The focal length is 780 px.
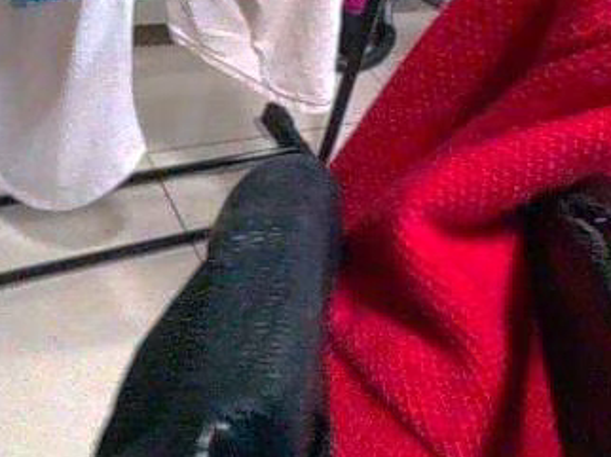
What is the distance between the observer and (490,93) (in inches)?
3.65

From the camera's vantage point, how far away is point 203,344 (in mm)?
65

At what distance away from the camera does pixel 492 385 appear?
8.7cm

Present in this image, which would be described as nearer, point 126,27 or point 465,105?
point 465,105

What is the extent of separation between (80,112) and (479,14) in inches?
30.11

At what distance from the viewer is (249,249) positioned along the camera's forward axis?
2.91 inches

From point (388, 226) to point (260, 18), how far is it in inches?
31.93

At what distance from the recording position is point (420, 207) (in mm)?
88

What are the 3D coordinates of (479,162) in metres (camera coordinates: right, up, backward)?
(0.019, 0.007, -0.082)

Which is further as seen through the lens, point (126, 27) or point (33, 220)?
point (33, 220)

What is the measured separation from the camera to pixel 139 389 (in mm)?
64

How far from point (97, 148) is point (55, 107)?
0.061 m

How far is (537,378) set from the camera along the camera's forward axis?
0.295 ft

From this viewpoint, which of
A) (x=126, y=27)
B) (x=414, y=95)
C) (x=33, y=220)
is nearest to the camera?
(x=414, y=95)

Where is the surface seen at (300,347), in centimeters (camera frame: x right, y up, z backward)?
(0.0, -1.0, -6.4)

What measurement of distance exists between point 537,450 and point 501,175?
0.034 metres

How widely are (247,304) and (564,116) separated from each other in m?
0.041

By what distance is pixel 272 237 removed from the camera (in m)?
0.075

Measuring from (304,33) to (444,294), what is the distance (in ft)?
2.573

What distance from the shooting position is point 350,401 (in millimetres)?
89

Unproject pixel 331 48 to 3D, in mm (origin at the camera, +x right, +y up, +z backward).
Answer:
(27, 196, -831)

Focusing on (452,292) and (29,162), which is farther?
(29,162)

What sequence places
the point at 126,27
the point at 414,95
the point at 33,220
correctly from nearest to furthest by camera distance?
1. the point at 414,95
2. the point at 126,27
3. the point at 33,220
